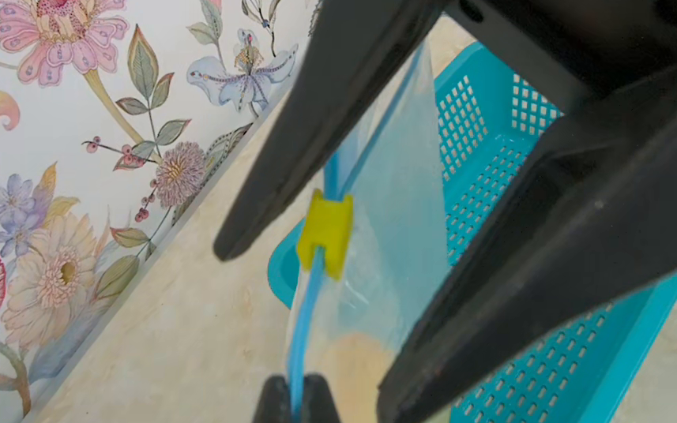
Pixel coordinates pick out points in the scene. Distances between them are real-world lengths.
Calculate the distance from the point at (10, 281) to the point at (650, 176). About 606 millimetres.
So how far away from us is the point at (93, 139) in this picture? Looks like 579 millimetres.
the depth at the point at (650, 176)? 75 millimetres, roughly.
